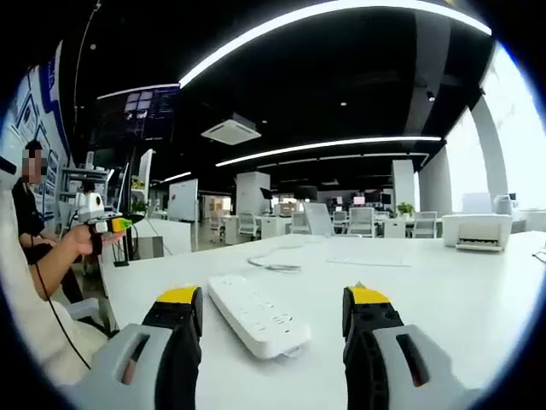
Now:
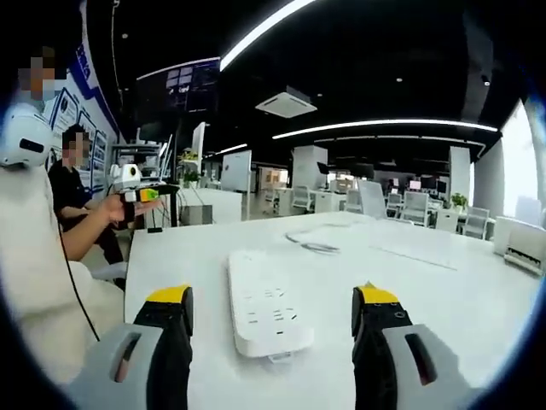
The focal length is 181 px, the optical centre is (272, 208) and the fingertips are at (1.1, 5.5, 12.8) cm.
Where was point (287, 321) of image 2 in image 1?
[288, 323]
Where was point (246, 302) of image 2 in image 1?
[246, 316]
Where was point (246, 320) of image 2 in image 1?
[255, 328]
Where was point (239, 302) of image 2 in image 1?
[239, 316]
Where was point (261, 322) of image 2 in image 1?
[267, 327]
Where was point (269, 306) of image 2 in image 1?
[266, 315]
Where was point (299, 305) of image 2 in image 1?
[291, 311]
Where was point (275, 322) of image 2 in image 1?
[279, 325]
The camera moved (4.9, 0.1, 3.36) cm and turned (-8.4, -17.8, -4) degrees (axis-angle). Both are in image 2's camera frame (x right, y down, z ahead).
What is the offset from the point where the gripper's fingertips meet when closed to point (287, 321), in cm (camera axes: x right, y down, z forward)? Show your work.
Match in image 1: (288, 323)
Lens distortion: large, but it has little effect on this depth
Corrected for the turn = (288, 323) rotated by (8.4, 17.8, 4) degrees = (337, 298)
Shift in x = 337 - 287 = 50 px
Pixels from centre = 337 - 272 = 65 px
Depth = (focal length · move right - pixels from centre · move ahead) / shift = (181 · 4.9 - 65 · 3.36) / 50 = (886.9 - 218.4) / 50 = 668.5 / 50 = 13.4 cm
Right of the camera ≈ 1.3 cm
Down from the camera ≈ 9.9 cm
Offset = (right, down, depth) - fingertips = (1.3, 9.9, 13.4) - (1.1, 5.5, 12.8) = (0.2, 4.4, 0.6) cm
Between the fingers? no
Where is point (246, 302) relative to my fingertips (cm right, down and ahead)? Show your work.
Match in image 1: (246, 316)
Lens distortion: large, but it has little effect on this depth
Corrected for the turn = (246, 316) rotated by (8.4, 17.8, 4) degrees = (296, 282)
Shift in x = 296 - 246 = 50 px
Pixels from centre = 296 - 272 = 24 px
Depth = (focal length · move right - pixels from centre · move ahead) / shift = (181 · 4.9 - 24 · 3.36) / 50 = (886.9 - 80.64) / 50 = 806.26 / 50 = 16.1 cm
Right of the camera ≈ -2.6 cm
Down from the camera ≈ 9.4 cm
Offset = (right, down, depth) - fingertips = (-2.6, 9.4, 16.1) - (1.1, 5.5, 12.8) = (-3.7, 3.9, 3.3) cm
Between the fingers? no
